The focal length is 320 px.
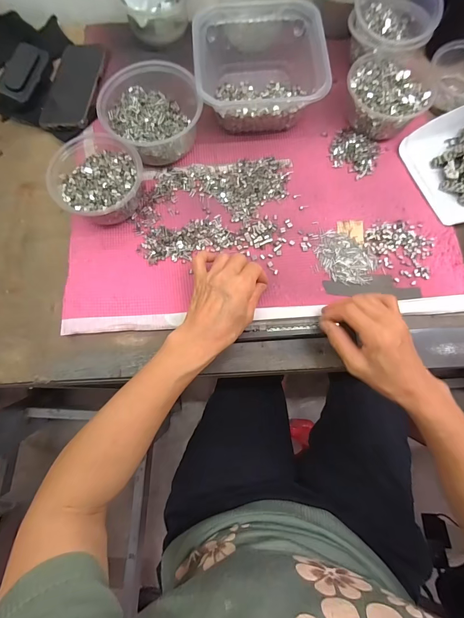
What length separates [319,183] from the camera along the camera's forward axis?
45.0 centimetres

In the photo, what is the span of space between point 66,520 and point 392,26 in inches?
28.84

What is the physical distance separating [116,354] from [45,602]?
0.236 metres

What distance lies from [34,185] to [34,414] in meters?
0.671

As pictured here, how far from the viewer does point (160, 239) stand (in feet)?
1.404

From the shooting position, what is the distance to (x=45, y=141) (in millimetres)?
489

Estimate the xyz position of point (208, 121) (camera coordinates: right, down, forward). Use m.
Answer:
(-0.034, -0.271, 0.456)

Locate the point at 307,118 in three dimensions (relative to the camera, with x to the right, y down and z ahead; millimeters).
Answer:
(114, -289, 479)

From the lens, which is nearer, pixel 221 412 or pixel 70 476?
pixel 70 476

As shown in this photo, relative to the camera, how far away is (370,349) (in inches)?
12.47

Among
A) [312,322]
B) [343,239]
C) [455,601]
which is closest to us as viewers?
[312,322]

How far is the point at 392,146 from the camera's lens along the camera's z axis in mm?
460

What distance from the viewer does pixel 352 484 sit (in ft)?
1.550

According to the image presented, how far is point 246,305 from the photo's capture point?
13.34 inches

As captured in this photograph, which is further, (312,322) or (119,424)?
(312,322)

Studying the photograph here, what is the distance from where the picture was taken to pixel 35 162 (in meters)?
0.479

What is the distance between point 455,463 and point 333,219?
12.36 inches

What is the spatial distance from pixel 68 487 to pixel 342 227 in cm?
43.3

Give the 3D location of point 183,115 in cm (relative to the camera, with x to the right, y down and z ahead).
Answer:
(-7.2, -28.8, 47.0)

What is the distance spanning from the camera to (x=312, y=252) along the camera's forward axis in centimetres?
42.3

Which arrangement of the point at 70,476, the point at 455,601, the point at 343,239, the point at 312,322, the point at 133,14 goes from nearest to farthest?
1. the point at 70,476
2. the point at 312,322
3. the point at 343,239
4. the point at 133,14
5. the point at 455,601

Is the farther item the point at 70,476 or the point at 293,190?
the point at 293,190

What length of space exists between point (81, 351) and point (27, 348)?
69mm
